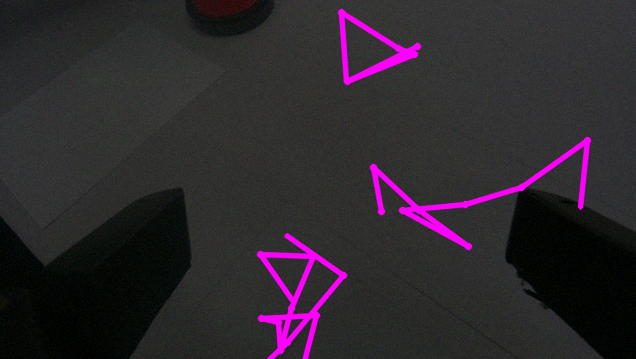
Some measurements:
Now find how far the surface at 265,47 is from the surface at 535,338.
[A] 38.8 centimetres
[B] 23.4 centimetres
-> B
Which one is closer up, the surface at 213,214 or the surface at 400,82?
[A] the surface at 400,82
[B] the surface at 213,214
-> B
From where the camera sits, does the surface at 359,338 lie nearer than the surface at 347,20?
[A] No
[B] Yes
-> B
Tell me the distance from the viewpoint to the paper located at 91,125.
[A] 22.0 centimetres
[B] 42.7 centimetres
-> A
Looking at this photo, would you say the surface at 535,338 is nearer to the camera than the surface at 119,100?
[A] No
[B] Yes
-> B
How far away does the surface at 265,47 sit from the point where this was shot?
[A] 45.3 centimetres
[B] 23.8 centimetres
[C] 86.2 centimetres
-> B
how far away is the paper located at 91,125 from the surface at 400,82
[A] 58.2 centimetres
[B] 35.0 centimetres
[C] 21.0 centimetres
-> C
